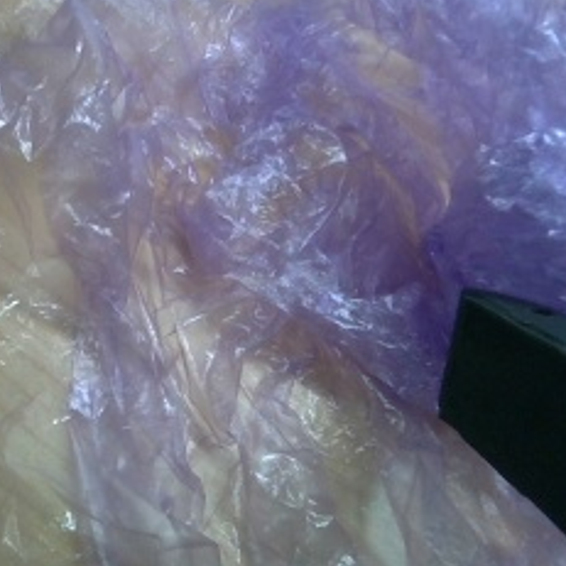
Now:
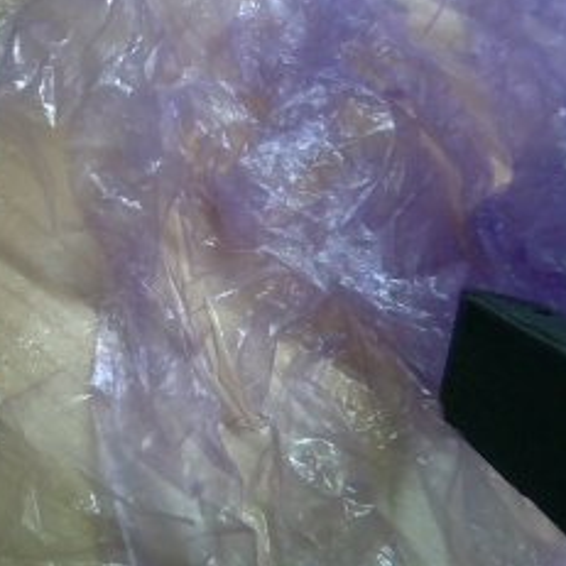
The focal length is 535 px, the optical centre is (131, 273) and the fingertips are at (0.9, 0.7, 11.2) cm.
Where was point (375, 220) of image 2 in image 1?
[333, 246]
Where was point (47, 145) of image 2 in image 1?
[24, 179]
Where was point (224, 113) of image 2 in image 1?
[190, 150]
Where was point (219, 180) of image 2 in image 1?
[187, 212]
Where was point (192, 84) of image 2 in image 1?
[161, 123]
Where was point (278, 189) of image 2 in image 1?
[241, 220]
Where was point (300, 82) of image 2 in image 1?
[260, 119]
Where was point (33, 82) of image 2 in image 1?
[11, 121]
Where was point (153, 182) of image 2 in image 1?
[122, 211]
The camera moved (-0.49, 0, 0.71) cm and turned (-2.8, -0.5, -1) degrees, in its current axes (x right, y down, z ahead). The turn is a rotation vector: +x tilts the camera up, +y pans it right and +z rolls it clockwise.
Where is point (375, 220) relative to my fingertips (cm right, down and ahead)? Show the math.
In image 1: (333, 246)
Lens distortion: small
Without the rotation = (333, 246) rotated by (2.8, 0.5, 1) degrees = (340, 223)
Shift in x = 340 - 375 = -35 px
Pixels from centre = 340 - 131 = 209 px
Depth = (focal length * move right - pixels from centre * move ahead) / shift = (535 * (-0.49) - 209 * 0.71) / (-35) = (-262.15 - 148.39) / (-35) = -410.54 / (-35) = 11.7 cm
Right of the camera = (x - centre x) * depth / focal length = (375 - 131) * 11.7 / 535 = 5.3 cm
Down from the camera = (y - centre y) * depth / focal length = (220 - 273) * 11.7 / 535 = -1.2 cm
Offset = (right, down, depth) - fingertips = (5.3, -1.2, 11.7) - (0.9, 0.7, 11.2) = (4.4, -1.9, 0.5) cm
Is that point where the fingertips would close? maybe
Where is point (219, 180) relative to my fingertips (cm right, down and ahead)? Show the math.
In image 1: (187, 212)
Lens distortion: small
Without the rotation = (187, 212) rotated by (2.8, 0.5, 1) degrees = (193, 186)
Shift in x = 193 - 219 = -26 px
Pixels from centre = 193 - 131 = 62 px
Depth = (focal length * move right - pixels from centre * move ahead) / shift = (535 * (-0.49) - 62 * 0.71) / (-26) = (-262.15 - 44.02) / (-26) = -306.17 / (-26) = 11.8 cm
Right of the camera = (x - centre x) * depth / focal length = (219 - 131) * 11.8 / 535 = 1.9 cm
Down from the camera = (y - centre y) * depth / focal length = (180 - 273) * 11.8 / 535 = -2.1 cm
Offset = (right, down, depth) - fingertips = (1.9, -2.1, 11.8) - (0.9, 0.7, 11.2) = (1.0, -2.8, 0.6) cm
Is that point where the fingertips would close? no
